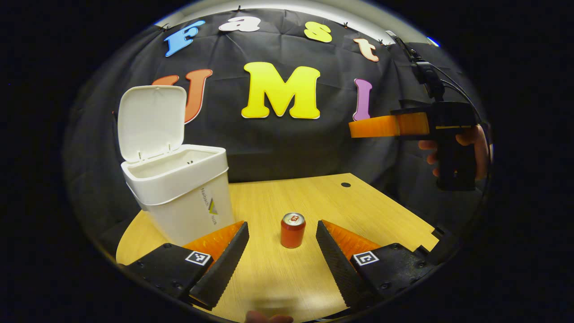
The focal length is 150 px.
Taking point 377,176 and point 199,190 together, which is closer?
point 199,190

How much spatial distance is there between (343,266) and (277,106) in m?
0.60

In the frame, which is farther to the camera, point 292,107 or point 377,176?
point 377,176

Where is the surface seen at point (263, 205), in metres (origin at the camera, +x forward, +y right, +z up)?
(0.524, -0.088, -0.171)

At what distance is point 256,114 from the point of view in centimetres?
53.5

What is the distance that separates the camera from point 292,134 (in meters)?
0.61

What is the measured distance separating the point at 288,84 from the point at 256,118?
0.22 metres

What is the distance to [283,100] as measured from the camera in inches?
21.24

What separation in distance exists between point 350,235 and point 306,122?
0.58 meters

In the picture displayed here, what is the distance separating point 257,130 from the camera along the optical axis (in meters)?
0.57

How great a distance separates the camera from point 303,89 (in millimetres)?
542

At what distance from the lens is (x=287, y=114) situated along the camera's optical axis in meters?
0.57

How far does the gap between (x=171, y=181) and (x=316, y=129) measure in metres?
0.60

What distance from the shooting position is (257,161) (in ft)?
2.05

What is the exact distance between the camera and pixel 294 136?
616mm

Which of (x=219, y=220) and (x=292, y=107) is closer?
(x=219, y=220)

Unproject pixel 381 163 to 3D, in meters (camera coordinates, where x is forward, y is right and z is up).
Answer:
(0.823, 0.644, 0.025)
